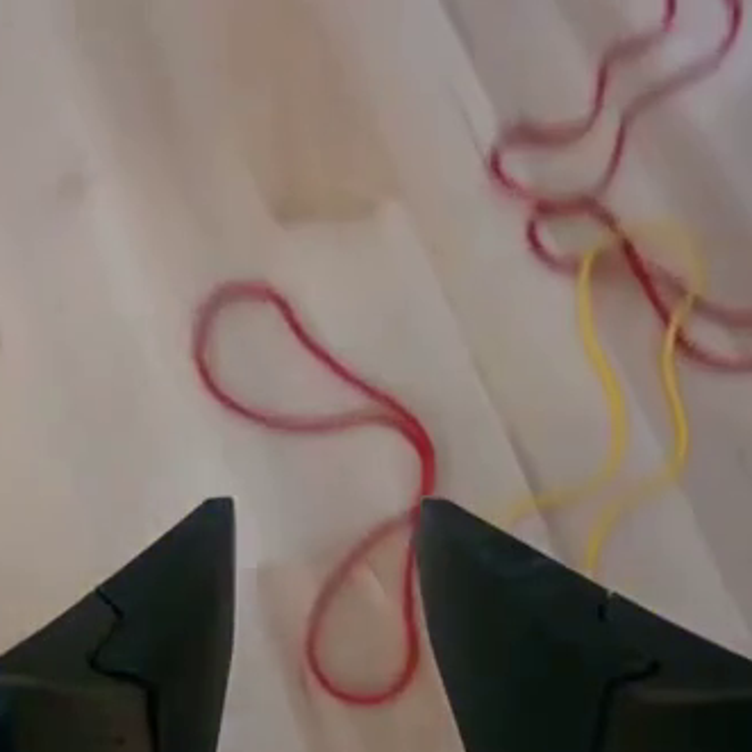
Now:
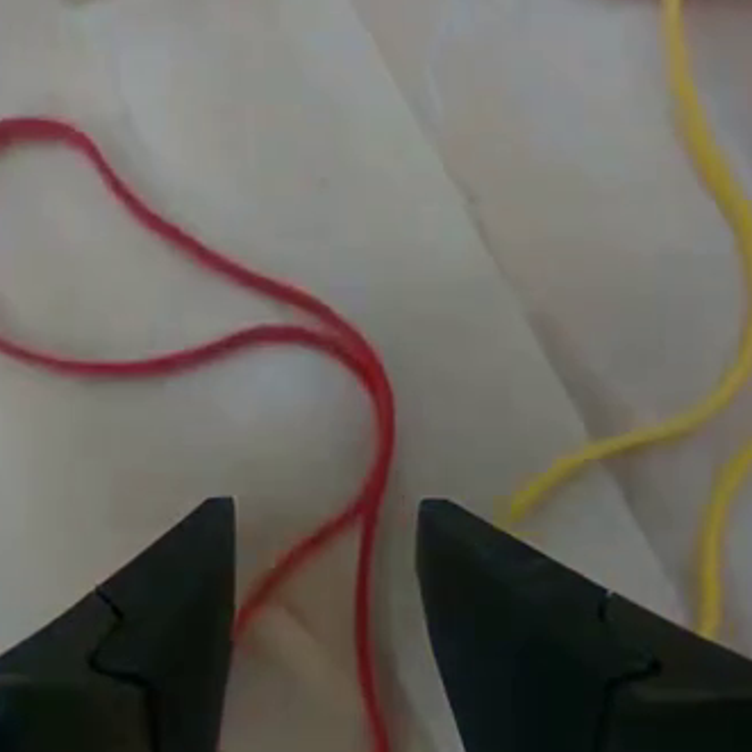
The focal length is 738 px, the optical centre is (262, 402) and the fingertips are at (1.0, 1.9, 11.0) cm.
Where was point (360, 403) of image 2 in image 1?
[415, 462]
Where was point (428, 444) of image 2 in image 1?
[450, 488]
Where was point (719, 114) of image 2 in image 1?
[604, 337]
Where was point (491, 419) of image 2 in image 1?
[483, 478]
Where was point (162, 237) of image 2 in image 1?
[315, 356]
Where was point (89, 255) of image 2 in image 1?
[278, 361]
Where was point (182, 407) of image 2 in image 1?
[324, 454]
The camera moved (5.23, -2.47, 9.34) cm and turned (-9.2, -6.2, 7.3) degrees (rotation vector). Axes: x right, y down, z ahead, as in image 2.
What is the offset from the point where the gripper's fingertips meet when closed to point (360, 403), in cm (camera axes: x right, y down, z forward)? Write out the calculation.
In image 1: (415, 462)
Lens distortion: small
With the camera's turn undone = (415, 462) rotated by (9.2, 6.2, -7.3) degrees = (500, 318)
Disparity in x = 500 - 360 = 140 px
Pixels from centre = 500 - 262 = 238 px
Depth = (focal length * move right - pixels from centre * move ahead) / disparity = (738 * 5.23 - 238 * 9.34) / 140 = (3859.74 - 2222.92) / 140 = 1636.82 / 140 = 11.7 cm
Right of the camera = (x - centre x) * depth / focal length = (360 - 262) * 11.7 / 738 = 1.6 cm
Down from the camera = (y - centre y) * depth / focal length = (403 - 402) * 11.7 / 738 = 0.0 cm
Offset = (right, down, depth) - fingertips = (1.6, 0.0, 11.7) - (1.0, 1.9, 11.0) = (0.6, -1.9, 0.7) cm
Would the fingertips close on that exact spot? maybe
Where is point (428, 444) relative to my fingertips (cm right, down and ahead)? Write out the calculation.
In image 1: (450, 488)
Lens distortion: small
With the camera's turn undone = (450, 488) rotated by (9.2, 6.2, -7.3) degrees = (539, 340)
Disparity in x = 539 - 428 = 111 px
Pixels from centre = 539 - 262 = 277 px
Depth = (focal length * move right - pixels from centre * move ahead) / disparity = (738 * 5.23 - 277 * 9.34) / 111 = (3859.74 - 2587.18) / 111 = 1272.56 / 111 = 11.5 cm
Right of the camera = (x - centre x) * depth / focal length = (428 - 262) * 11.5 / 738 = 2.6 cm
Down from the camera = (y - centre y) * depth / focal length = (444 - 402) * 11.5 / 738 = 0.7 cm
Offset = (right, down, depth) - fingertips = (2.6, 0.7, 11.5) - (1.0, 1.9, 11.0) = (1.6, -1.2, 0.5) cm
Would the fingertips close on that exact spot? maybe
